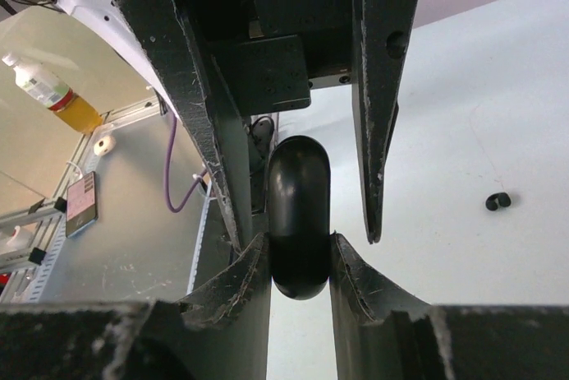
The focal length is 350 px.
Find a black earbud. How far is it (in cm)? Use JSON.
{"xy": [499, 199], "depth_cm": 40.9}
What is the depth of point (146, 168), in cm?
73.6
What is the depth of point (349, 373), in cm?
8.0
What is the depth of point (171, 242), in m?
0.59
